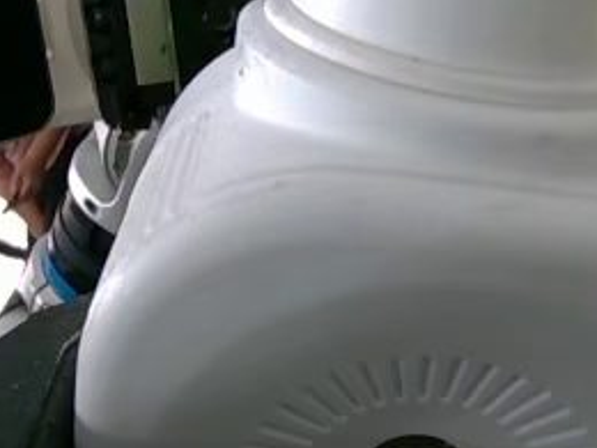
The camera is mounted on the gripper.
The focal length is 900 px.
Operator: Estimate depth: pixel (579, 106). Answer in cm. Answer in JSON.
Robot: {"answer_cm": 6.5}
Operator: Estimate the camera's range to pixel (476, 88). Answer in cm. Answer in JSON.
Robot: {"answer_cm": 6.5}
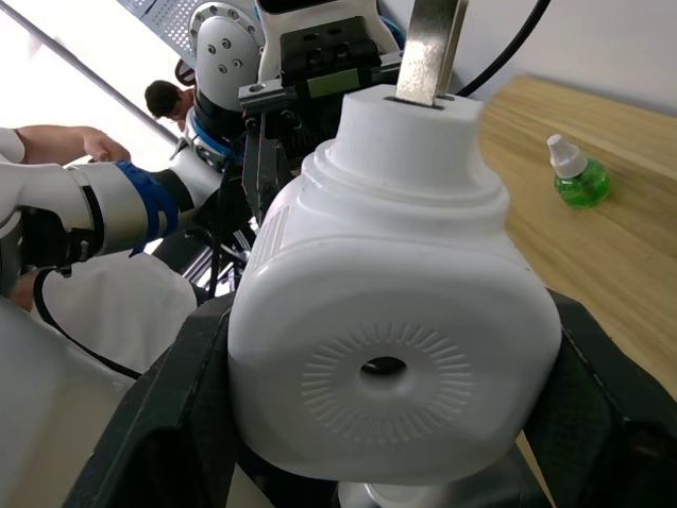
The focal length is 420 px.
Operator: Estimate depth: pixel (326, 112). Answer in cm. Answer in JSON.
Robot: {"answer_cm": 16.9}
Operator: Estimate the camera's range to pixel (173, 184). Answer in cm. Answer in JSON.
Robot: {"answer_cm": 33.8}
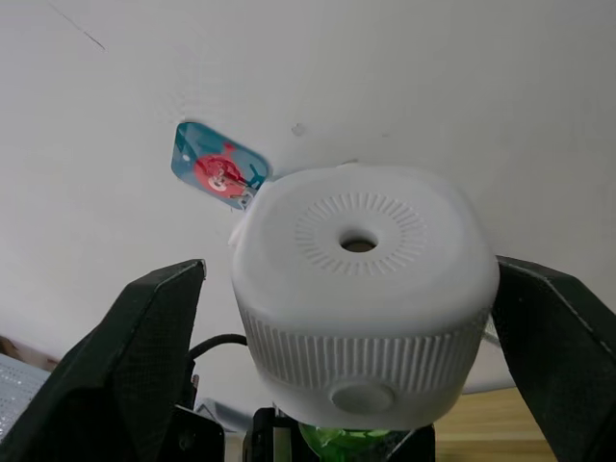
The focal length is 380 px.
Operator: Estimate depth: pixel (378, 222). Answer in cm. Answer in JSON.
Robot: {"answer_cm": 8.7}
Operator: Estimate the camera's range to pixel (367, 393). Answer in cm. Answer in JSON.
Robot: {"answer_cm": 7.6}
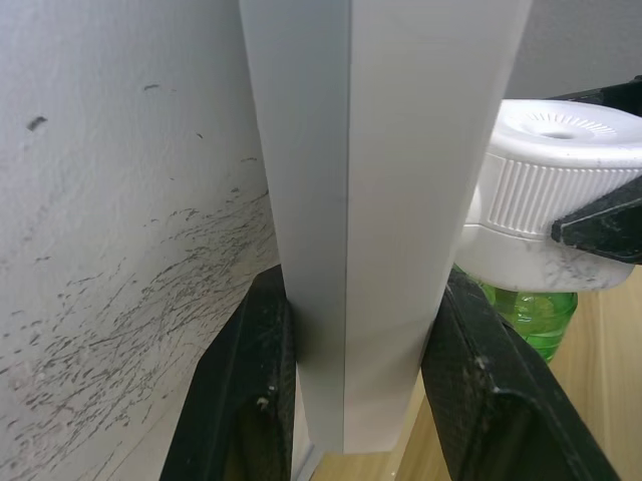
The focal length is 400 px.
Operator: Estimate depth: pixel (539, 261). Answer in cm. Answer in JSON.
Robot: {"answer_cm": 9.2}
Operator: Estimate the camera's range to pixel (442, 201). Answer in cm. Answer in JSON.
Robot: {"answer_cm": 5.6}
